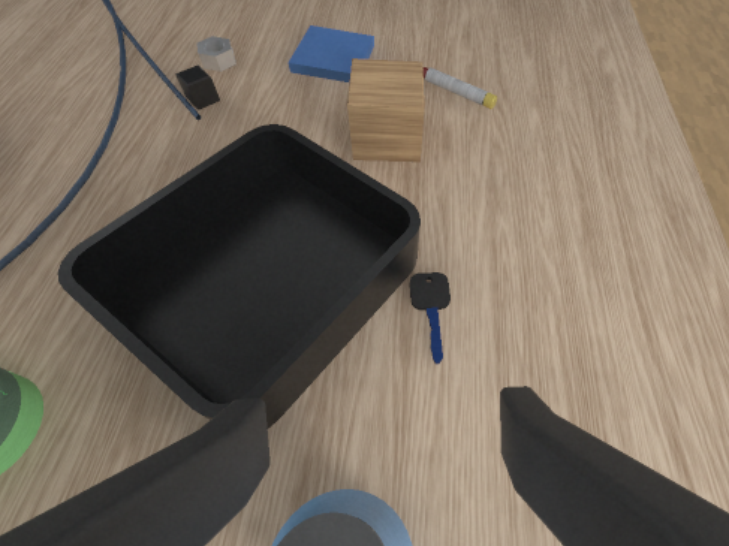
In the comparison between the marker at (460, 87) and the tray at (247, 270), the closer to the camera is the tray.
Going straight from the tile at (330, 53) to the marker at (460, 87) covers twelve centimetres.
Looking through the camera, point (123, 103) is about thirty-six centimetres away.
Seen from the camera, the tile at (330, 53) lies at a depth of thirty-seven centimetres.
